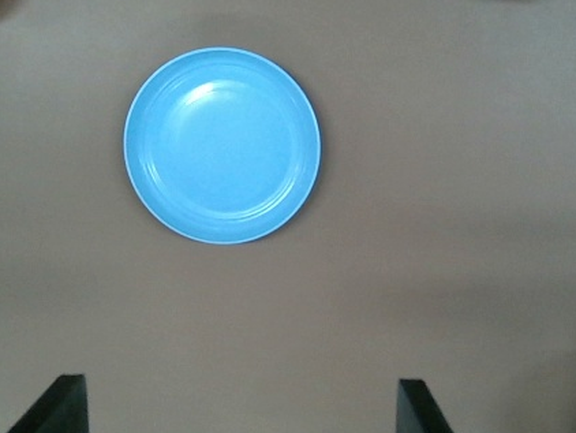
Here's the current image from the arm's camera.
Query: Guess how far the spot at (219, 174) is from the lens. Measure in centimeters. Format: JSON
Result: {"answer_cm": 55.2}
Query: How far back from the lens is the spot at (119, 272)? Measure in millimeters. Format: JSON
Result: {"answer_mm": 586}
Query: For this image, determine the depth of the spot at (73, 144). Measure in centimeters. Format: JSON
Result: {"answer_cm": 55.5}
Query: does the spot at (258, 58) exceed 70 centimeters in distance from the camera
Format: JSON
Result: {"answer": false}
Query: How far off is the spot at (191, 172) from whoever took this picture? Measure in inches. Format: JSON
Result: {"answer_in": 21.7}
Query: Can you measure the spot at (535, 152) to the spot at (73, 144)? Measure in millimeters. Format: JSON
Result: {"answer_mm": 485}
